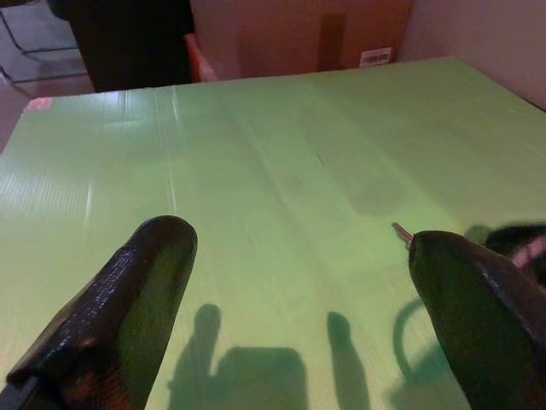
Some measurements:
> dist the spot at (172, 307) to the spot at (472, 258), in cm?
Roughly 7 cm.
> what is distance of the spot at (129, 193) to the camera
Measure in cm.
Estimated at 28 cm.
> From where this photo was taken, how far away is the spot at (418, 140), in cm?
Depth: 36 cm.
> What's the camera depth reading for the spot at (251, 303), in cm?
It's about 22 cm away.
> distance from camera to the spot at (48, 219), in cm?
26 cm or so.
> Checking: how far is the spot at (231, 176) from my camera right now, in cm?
31 cm.
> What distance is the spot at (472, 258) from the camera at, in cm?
Looks like 8 cm.
